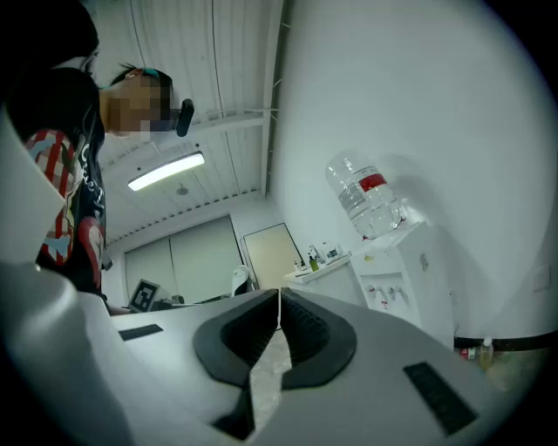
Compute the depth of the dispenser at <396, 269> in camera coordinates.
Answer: about 1.1 feet
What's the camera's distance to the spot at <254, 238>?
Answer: about 8.3 feet
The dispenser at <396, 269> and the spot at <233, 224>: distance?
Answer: about 9.3 feet
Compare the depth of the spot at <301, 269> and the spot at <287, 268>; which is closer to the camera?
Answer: the spot at <301, 269>
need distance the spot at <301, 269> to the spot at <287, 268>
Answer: about 1.7 feet
